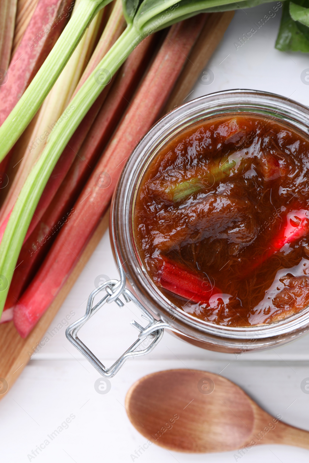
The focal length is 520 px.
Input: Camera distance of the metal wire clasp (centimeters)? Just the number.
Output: 21.2
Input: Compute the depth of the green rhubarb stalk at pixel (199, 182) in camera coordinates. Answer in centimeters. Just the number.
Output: 21.0
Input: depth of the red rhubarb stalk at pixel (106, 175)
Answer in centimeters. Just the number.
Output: 26.5
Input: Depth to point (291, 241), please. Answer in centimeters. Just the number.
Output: 20.9
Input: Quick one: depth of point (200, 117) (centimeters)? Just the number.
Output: 22.0
